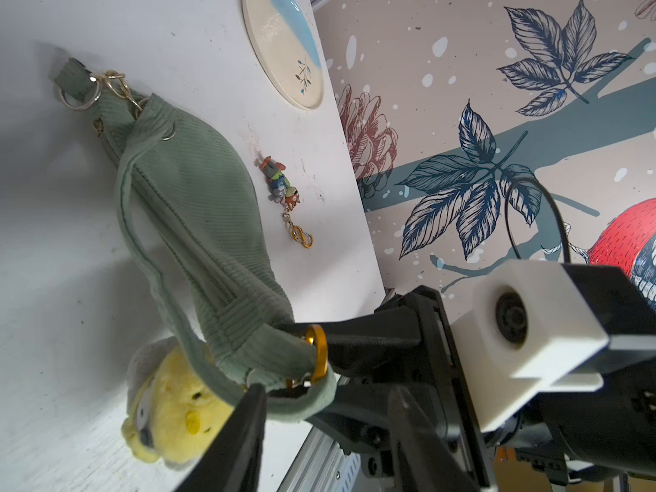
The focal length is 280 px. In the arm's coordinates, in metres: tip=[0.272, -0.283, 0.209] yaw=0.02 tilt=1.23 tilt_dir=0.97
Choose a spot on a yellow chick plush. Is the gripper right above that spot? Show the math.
Yellow chick plush: at (175, 421)
Where the gripper would land: (154, 386)
Offset right in the picture: about 0.009 m
Offset up in the picture: about -0.015 m
Picture right, in the arm's axes = (cos(yaw), sin(yaw)) = (cos(0.02), sin(0.02)) = (1.000, 0.020)
Picture up, in the arm's axes = (-sin(yaw), cos(yaw)) = (-0.020, 1.000)
Move = offset right * picture right + offset up * picture up = 0.009 * (1.000, 0.020) + (-0.015) * (-0.020, 1.000) = (0.009, -0.015) m
Target = tip + move = (0.272, -0.283) + (0.009, -0.015) = (0.281, -0.298) m
Distance to move = sqrt(0.009^2 + (-0.015)^2) = 0.017 m
Lined up (within 0.02 m)? 0.017 < 0.02, so yes
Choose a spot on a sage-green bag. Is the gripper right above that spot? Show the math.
Sage-green bag: at (186, 176)
Where the gripper would land: (154, 386)
Offset right in the picture: about 0.017 m
Offset up in the picture: about 0.156 m
Picture right, in the arm's axes = (cos(yaw), sin(yaw)) = (cos(0.02), sin(0.02)) = (1.000, 0.020)
Picture up, in the arm's axes = (-sin(yaw), cos(yaw)) = (-0.020, 1.000)
Move = offset right * picture right + offset up * picture up = 0.017 * (1.000, 0.020) + 0.156 * (-0.020, 1.000) = (0.014, 0.156) m
Target = tip + move = (0.272, -0.283) + (0.014, 0.156) = (0.286, -0.127) m
Distance to move = sqrt(0.014^2 + 0.156^2) = 0.157 m
Lined up (within 0.02 m)? 0.157 >= 0.02, so no
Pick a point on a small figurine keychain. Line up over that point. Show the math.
Small figurine keychain: at (284, 192)
Where the gripper would land: (154, 386)
Offset right in the picture: about 0.166 m
Offset up in the picture: about 0.228 m
Picture right, in the arm's axes = (cos(yaw), sin(yaw)) = (cos(0.02), sin(0.02)) = (1.000, 0.020)
Picture up, in the arm's axes = (-sin(yaw), cos(yaw)) = (-0.020, 1.000)
Move = offset right * picture right + offset up * picture up = 0.166 * (1.000, 0.020) + 0.228 * (-0.020, 1.000) = (0.161, 0.231) m
Target = tip + move = (0.272, -0.283) + (0.161, 0.231) = (0.433, -0.052) m
Distance to move = sqrt(0.161^2 + 0.231^2) = 0.282 m
Already lined up (within 0.02 m)? 0.282 >= 0.02, so no
